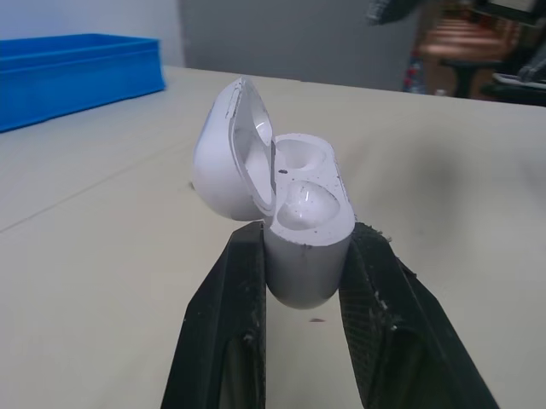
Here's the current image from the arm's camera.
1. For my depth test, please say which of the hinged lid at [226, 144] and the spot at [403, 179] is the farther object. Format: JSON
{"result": "spot at [403, 179]"}
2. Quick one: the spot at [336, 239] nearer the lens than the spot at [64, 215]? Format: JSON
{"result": true}
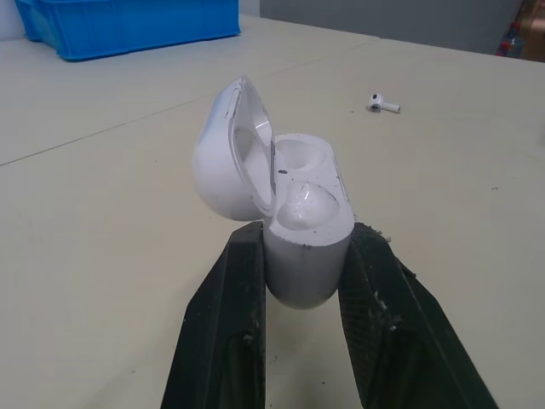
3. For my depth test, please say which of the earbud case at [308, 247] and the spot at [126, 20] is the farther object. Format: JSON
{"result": "spot at [126, 20]"}
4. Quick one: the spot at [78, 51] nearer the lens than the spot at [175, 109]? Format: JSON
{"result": false}
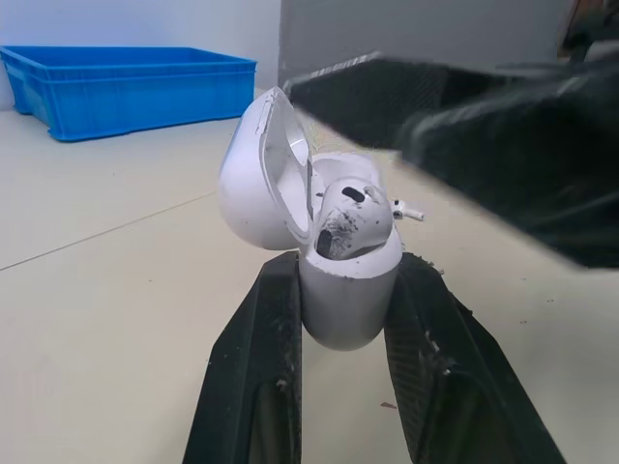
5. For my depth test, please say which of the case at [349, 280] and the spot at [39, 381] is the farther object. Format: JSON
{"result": "spot at [39, 381]"}
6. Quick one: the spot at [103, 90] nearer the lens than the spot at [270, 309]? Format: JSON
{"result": false}
